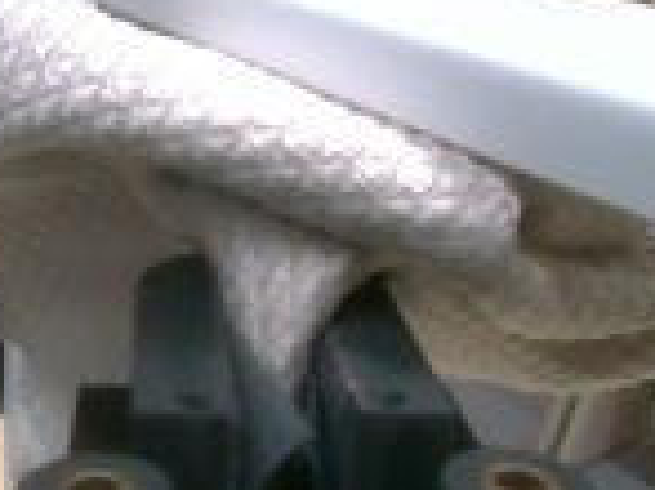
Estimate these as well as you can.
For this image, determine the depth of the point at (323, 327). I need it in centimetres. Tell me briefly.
The camera sees the point at (323, 327) at a depth of 9.1 cm.
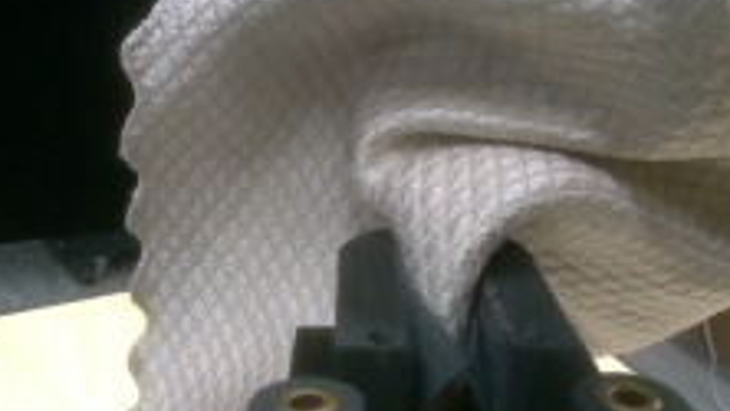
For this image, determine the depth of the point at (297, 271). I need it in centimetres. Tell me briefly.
The camera sees the point at (297, 271) at a depth of 12.9 cm.
